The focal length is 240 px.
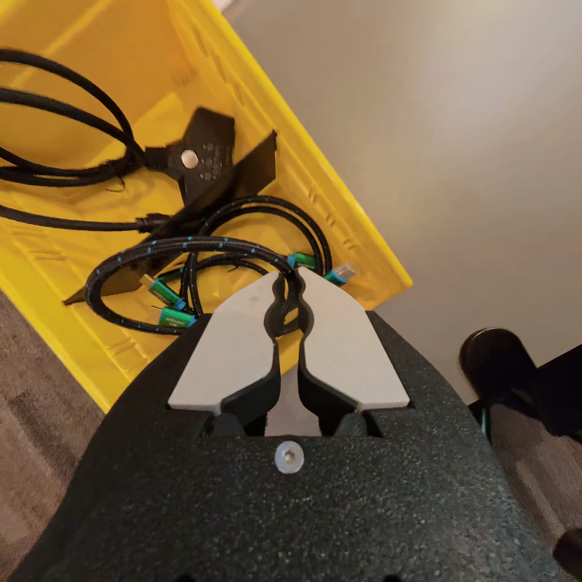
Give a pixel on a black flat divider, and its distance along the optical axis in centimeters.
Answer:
(239, 185), 20.2 centimeters

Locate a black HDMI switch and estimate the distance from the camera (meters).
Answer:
(201,159), 0.226 meters

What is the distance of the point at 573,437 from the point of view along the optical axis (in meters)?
0.395

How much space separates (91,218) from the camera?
250mm

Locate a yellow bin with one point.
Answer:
[317,176]

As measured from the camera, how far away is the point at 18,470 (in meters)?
1.224

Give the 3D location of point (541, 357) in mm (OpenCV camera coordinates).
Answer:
(259, 69, 252)

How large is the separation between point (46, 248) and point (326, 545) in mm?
267

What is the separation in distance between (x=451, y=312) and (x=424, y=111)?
0.201 meters

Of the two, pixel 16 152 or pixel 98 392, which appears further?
pixel 16 152

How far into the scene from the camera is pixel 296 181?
19.9 cm

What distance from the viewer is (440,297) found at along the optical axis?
9.89 inches

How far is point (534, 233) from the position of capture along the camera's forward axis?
24.3 centimetres

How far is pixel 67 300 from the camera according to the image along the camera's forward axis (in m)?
0.180

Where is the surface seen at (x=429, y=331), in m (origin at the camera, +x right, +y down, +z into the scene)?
(0.144, 0.042, 0.254)

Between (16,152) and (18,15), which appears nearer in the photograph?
(18,15)

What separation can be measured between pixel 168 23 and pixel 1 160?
0.177m

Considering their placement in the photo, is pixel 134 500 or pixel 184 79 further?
pixel 184 79

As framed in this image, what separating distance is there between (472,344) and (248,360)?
10.43 inches

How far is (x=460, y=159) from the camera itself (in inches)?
9.44
